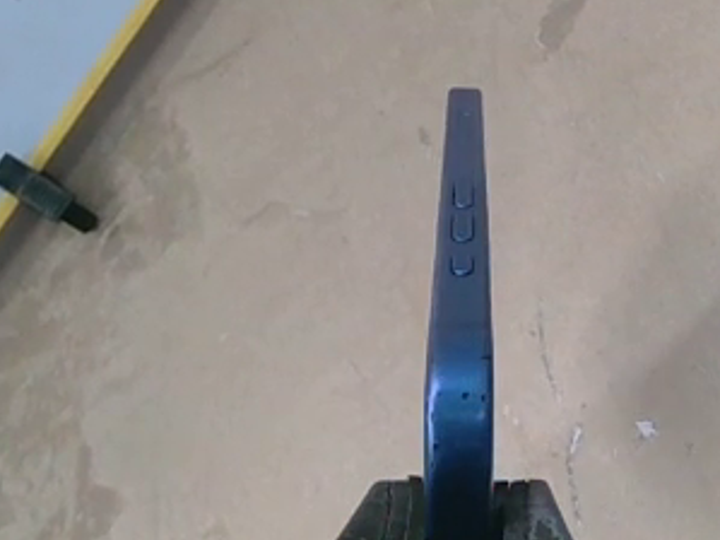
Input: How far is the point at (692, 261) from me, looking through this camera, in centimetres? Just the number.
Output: 30.2
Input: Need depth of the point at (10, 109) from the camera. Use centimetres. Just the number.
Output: 43.0
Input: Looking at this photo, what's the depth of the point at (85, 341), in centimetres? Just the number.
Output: 42.0
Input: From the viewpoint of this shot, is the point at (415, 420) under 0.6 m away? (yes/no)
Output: yes
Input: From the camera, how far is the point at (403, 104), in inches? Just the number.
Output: 15.0
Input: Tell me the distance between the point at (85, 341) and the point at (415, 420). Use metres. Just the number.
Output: 0.152
